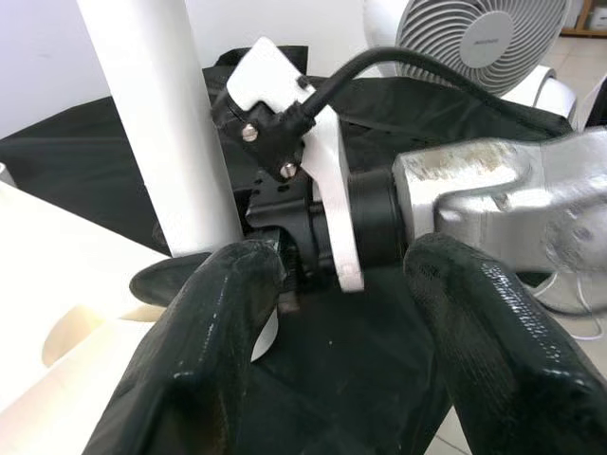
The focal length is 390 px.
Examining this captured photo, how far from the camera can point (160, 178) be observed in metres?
0.171

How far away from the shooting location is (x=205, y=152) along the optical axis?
171mm

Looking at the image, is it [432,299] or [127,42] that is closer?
[432,299]

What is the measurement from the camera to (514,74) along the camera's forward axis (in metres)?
0.528

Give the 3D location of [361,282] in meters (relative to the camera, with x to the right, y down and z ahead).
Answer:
(0.026, 0.026, 0.182)

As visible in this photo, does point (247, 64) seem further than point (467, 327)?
Yes

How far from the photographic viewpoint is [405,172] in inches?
6.78

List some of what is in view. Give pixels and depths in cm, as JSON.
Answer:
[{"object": "white fan", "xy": [483, 38], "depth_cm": 49.0}]

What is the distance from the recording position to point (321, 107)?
0.479 ft

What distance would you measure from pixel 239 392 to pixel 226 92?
12.3 centimetres

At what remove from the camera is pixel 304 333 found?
0.848 ft

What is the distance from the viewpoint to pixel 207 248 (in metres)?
0.187

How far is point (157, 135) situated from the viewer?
161 mm

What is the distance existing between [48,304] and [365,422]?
20.4 centimetres

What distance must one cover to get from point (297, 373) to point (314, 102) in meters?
0.166

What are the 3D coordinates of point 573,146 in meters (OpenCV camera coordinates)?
(0.114, -0.035, 0.165)

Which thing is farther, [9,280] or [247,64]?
[9,280]

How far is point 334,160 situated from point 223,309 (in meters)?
0.109
